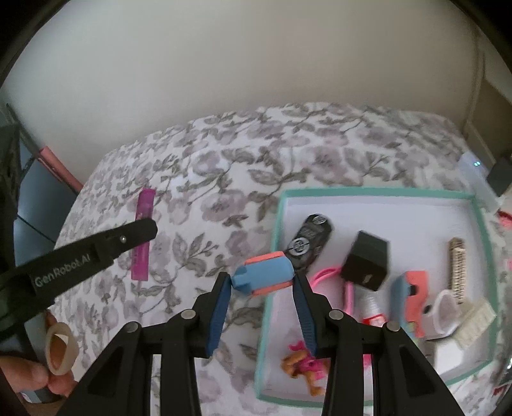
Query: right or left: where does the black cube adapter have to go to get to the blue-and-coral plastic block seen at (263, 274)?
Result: Left.
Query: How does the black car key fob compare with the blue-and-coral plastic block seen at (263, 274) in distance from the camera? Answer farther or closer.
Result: Farther.
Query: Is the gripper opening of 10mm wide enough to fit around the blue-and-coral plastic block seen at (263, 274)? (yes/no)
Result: No.
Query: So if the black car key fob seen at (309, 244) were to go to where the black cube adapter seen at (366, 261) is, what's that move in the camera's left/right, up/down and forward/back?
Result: 41mm to the right, 11mm down, 44mm back.
